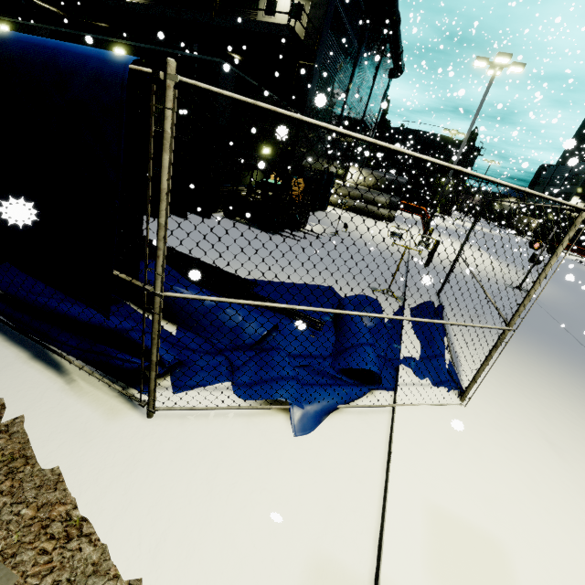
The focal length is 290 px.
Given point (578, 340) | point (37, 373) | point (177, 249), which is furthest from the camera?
point (578, 340)

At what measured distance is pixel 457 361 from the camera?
5.43 m

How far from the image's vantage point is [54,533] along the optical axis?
212cm

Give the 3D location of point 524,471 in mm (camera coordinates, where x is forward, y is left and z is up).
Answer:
(3592, -2845, -2194)

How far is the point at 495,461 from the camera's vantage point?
3619 mm

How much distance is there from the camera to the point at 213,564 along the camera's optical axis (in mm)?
2209

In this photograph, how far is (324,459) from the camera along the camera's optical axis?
10.6 feet

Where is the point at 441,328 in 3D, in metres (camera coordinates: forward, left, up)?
(6.32, -3.21, -0.78)

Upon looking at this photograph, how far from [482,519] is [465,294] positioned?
847cm

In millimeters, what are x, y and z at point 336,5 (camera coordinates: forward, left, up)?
(15945, -2417, 15621)

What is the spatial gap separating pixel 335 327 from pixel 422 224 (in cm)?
2536

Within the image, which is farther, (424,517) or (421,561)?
(424,517)

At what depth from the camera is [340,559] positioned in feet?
7.97

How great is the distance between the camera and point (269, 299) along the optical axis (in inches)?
239

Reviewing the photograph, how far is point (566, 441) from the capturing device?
4.31 metres

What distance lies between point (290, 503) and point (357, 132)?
33622 mm

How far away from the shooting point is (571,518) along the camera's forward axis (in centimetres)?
315

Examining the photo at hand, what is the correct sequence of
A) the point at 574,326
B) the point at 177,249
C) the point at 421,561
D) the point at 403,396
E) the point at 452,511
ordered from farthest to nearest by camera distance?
the point at 574,326, the point at 177,249, the point at 403,396, the point at 452,511, the point at 421,561

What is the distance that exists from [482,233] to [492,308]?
3783cm

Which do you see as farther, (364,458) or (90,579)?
(364,458)

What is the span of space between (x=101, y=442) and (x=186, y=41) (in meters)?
19.7

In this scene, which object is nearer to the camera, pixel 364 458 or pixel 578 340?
pixel 364 458

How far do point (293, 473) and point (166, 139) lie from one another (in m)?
3.20
